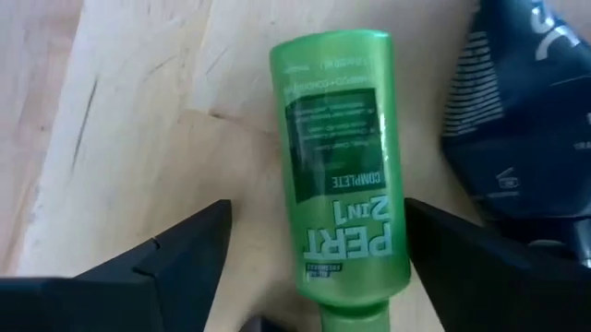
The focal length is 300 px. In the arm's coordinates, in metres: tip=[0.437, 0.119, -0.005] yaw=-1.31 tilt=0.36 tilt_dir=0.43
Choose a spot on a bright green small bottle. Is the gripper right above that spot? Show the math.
Bright green small bottle: pixel (342, 158)
Spot straight below the gripper: (323, 217)
Gap right in the picture ≈ 0.003 m
Gap up in the picture ≈ 0.021 m
Picture right, in the arm's axes = (cos(yaw), sin(yaw)) = (cos(-1.31), sin(-1.31)) = (0.258, -0.966)
Picture up, in the arm's axes = (-sin(yaw), cos(yaw)) = (0.966, 0.258)
Move = gap right * picture right + gap up * picture up = 0.003 * (0.258, -0.966) + 0.021 * (0.966, 0.258) = (0.021, 0.003) m
Target = tip + move = (0.437, 0.119) + (0.021, 0.003) = (0.458, 0.122) m
Distance to move = sqrt(0.021^2 + 0.003^2) = 0.021 m
Lined up (within 0.02 m)? 0.021 >= 0.02, so no
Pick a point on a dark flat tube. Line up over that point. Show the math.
Dark flat tube: pixel (526, 110)
Spot straight below the gripper: (323, 217)
Gap right in the picture ≈ 0.058 m
Gap up in the picture ≈ 0.034 m
Picture right, in the arm's axes = (cos(yaw), sin(yaw)) = (cos(-1.31), sin(-1.31)) = (0.258, -0.966)
Picture up, in the arm's axes = (-sin(yaw), cos(yaw)) = (0.966, 0.258)
Move = gap right * picture right + gap up * picture up = 0.058 * (0.258, -0.966) + 0.034 * (0.966, 0.258) = (0.048, -0.047) m
Target = tip + move = (0.437, 0.119) + (0.048, -0.047) = (0.485, 0.072) m
Distance to move = sqrt(0.048^2 + (-0.047)^2) = 0.067 m
Already lined up (within 0.02 m)? 0.067 >= 0.02, so no
